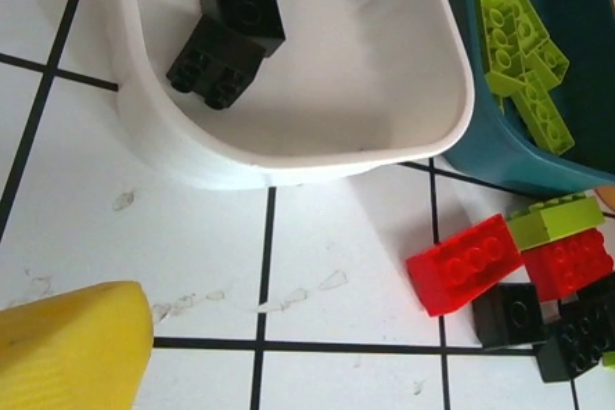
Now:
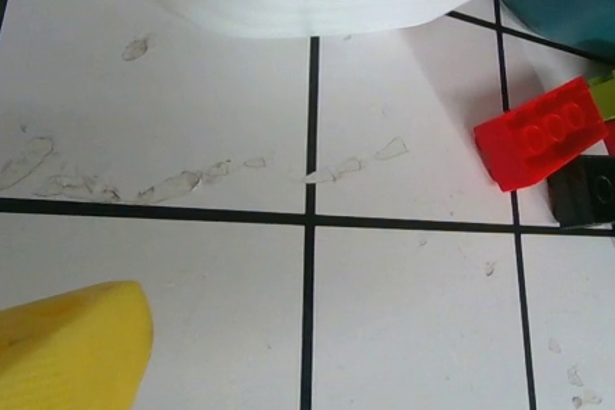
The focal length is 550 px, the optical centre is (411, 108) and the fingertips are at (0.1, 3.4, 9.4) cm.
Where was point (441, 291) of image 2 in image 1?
[372, 409]
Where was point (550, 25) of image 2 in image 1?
[475, 168]
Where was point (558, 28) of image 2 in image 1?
[482, 171]
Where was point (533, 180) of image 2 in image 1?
[456, 307]
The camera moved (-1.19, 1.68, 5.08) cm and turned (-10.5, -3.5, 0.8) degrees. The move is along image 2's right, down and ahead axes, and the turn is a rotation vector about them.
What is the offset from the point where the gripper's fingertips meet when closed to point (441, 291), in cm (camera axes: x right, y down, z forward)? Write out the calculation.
In image 1: (372, 409)
Lens distortion: small
With the camera's turn undone = (372, 409) rotated by (10.5, 3.5, -0.8) degrees = (411, 288)
Shift in x = 411 - 441 = -30 px
Pixels from centre = 411 - 411 = 0 px
Depth = (focal length * move right - pixels from centre * move ahead) / shift = (550 * (-1.19) - 0 * 5.08) / (-30) = (-654.5 - 0) / (-30) = -654.5 / (-30) = 21.8 cm
Right of the camera = (x - centre x) * depth / focal length = (441 - 411) * 21.8 / 550 = 1.2 cm
Down from the camera = (y - centre y) * depth / focal length = (291 - 108) * 21.8 / 550 = 7.3 cm
From the fingertips = (right, down, depth) - fingertips = (1.2, 7.3, 21.8) - (0.1, 3.4, 9.4) = (1.1, 3.9, 12.4) cm
Would closing now pinch that exact spot? no
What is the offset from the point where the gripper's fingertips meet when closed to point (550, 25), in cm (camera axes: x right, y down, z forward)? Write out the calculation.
In image 1: (475, 168)
Lens distortion: small
With the camera's turn undone = (475, 168) rotated by (10.5, 3.5, -0.8) degrees = (509, 66)
Shift in x = 509 - 550 = -41 px
Pixels from centre = 509 - 411 = 98 px
Depth = (focal length * move right - pixels from centre * move ahead) / shift = (550 * (-1.19) - 98 * 5.08) / (-41) = (-654.5 - 497.84) / (-41) = -1152.34 / (-41) = 28.1 cm
Right of the camera = (x - centre x) * depth / focal length = (550 - 411) * 28.1 / 550 = 7.1 cm
Down from the camera = (y - centre y) * depth / focal length = (25 - 108) * 28.1 / 550 = -4.2 cm
From the fingertips = (right, down, depth) - fingertips = (7.1, -4.2, 28.1) - (0.1, 3.4, 9.4) = (7.0, -7.6, 18.7) cm
Would closing now pinch that exact spot? no
